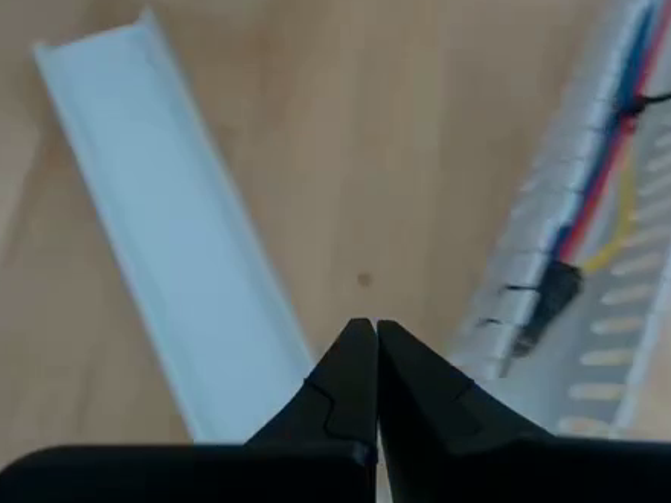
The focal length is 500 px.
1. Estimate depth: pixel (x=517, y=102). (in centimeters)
Around 24.8 cm.
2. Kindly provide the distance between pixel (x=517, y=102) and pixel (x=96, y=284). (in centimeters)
Around 21.1 cm.
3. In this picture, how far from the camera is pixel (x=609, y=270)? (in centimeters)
Around 23.1 cm.
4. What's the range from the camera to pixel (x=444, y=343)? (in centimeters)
Around 21.0 cm.
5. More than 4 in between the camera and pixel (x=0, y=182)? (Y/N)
Y.
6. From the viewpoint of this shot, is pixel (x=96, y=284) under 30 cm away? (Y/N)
Y.
